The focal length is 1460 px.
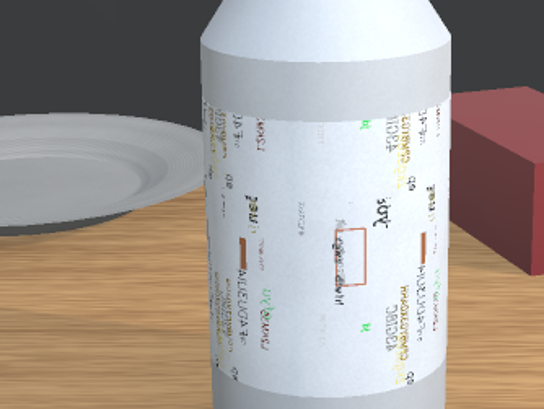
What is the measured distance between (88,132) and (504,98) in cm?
18.2

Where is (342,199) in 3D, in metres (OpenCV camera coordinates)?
(0.017, -0.001, 0.344)

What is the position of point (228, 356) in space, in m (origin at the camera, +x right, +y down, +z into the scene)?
(-0.011, 0.038, 0.371)

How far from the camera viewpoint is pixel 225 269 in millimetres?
364

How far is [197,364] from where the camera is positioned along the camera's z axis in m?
0.418

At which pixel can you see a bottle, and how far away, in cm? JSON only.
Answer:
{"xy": [326, 173], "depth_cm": 34.2}

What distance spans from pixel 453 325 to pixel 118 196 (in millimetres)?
169

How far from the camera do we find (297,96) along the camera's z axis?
1.108 feet

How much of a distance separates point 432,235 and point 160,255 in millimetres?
167

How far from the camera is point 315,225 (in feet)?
1.137

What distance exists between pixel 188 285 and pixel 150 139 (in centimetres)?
14.7

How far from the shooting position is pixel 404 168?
1.141 feet

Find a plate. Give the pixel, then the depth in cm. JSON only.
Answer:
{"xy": [17, 173], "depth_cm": 59.3}

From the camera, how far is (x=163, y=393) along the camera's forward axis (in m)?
0.400

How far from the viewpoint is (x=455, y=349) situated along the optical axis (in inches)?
16.69

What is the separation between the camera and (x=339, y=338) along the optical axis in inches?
13.97
